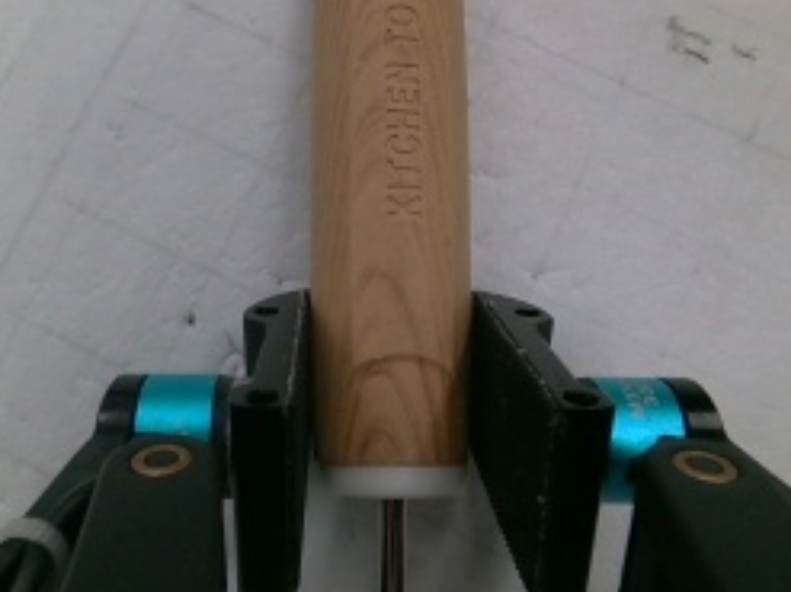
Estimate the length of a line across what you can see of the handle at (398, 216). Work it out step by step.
Physical span ≈ 2.0 cm
Edges: (312, 216), (469, 216)
Apparent span = 469 − 312 = 157 px
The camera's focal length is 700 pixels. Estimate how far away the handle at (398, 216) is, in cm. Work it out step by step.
Distance = focal length × physical span / apparent span = 700 × 2.0 / 157 = 8.9 cm
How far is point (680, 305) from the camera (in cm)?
11.3
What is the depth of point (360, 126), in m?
0.087
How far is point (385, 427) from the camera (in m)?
0.083
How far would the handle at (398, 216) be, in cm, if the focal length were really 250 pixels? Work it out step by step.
Distance = focal length × physical span / apparent span = 250 × 2.0 / 157 = 3.2 cm
